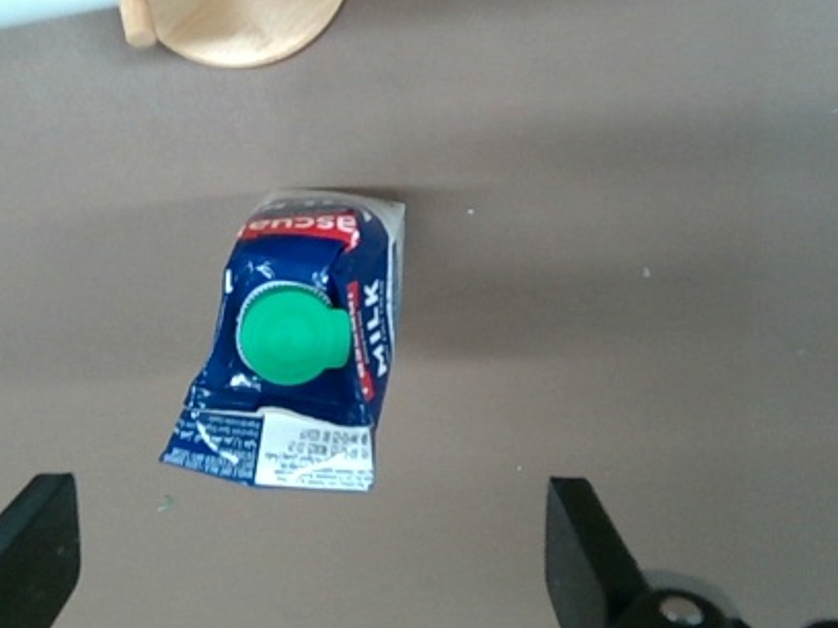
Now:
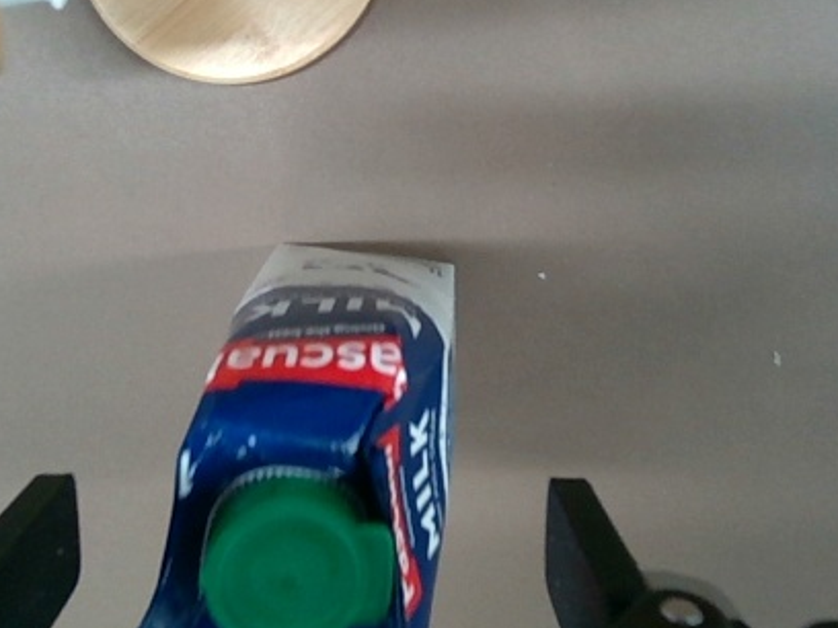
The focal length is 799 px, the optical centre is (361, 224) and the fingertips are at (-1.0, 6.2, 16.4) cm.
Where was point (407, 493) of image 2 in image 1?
[363, 329]
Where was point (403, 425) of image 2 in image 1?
[360, 284]
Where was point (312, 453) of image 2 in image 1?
[301, 276]
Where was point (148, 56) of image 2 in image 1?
[174, 47]
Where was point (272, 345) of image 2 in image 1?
[276, 219]
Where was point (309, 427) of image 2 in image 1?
[299, 262]
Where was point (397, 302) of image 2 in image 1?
[356, 207]
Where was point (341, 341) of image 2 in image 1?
[319, 215]
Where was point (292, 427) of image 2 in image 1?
[289, 260]
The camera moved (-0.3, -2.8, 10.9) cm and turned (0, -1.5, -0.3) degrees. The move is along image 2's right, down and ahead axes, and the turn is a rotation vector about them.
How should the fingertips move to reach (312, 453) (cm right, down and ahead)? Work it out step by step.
Same point in image 1: (301, 276)
Lens distortion: small
Corrected for the turn = (301, 276) rotated by (0, 1.5, 0.3) degrees = (322, 276)
Parallax in y = 276 - 453 = -177 px
Pixels from centre = 276 - 224 = 52 px
Depth = (focal length * move down - pixels from centre * move ahead) / parallax = (799 * (-2.8) - 52 * 10.9) / (-177) = (-2237.2 - 566.8) / (-177) = -2804 / (-177) = 15.8 cm
Right of the camera = (x - centre x) * depth / focal length = (312 - 361) * 15.8 / 799 = -1.0 cm
Down from the camera = (y - centre y) * depth / focal length = (453 - 224) * 15.8 / 799 = 4.5 cm
From the fingertips = (right, down, depth) - fingertips = (-1.0, 4.5, 15.8) - (-1.0, 6.2, 16.4) = (0.0, -1.7, -0.6) cm
If I closed now, would that point be between the fingertips? maybe
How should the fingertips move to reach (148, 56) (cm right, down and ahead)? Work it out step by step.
Same point in image 1: (174, 47)
Lens distortion: small
Corrected for the turn = (174, 47) rotated by (0, 1.5, 0.3) degrees = (197, 47)
Parallax in x = 197 - 148 = 49 px
Pixels from centre = 197 - 361 = -164 px
Depth = (focal length * move right - pixels from centre * move ahead) / parallax = (799 * (-0.3) - (-164) * 10.9) / 49 = (-239.7 - (-1787.6)) / 49 = 1547.9 / 49 = 31.6 cm
Right of the camera = (x - centre x) * depth / focal length = (148 - 361) * 31.6 / 799 = -8.4 cm
Down from the camera = (y - centre y) * depth / focal length = (56 - 224) * 31.6 / 799 = -6.6 cm
From the fingertips = (right, down, depth) - fingertips = (-8.4, -6.6, 31.6) - (-1.0, 6.2, 16.4) = (-7.4, -12.8, 15.2) cm
If I closed now, would that point be between the fingertips? no
